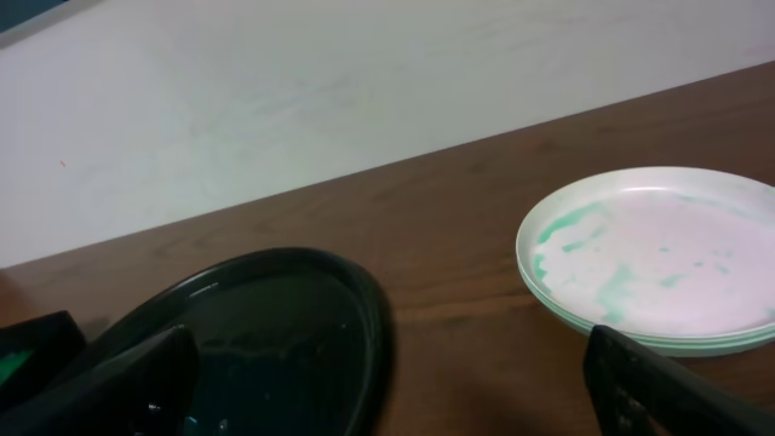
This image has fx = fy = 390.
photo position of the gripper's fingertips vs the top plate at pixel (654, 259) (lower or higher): lower
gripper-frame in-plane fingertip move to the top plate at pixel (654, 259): 19.8 centimeters right / 7.7 centimeters down
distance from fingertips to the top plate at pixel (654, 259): 27.7 centimeters
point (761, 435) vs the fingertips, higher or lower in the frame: lower
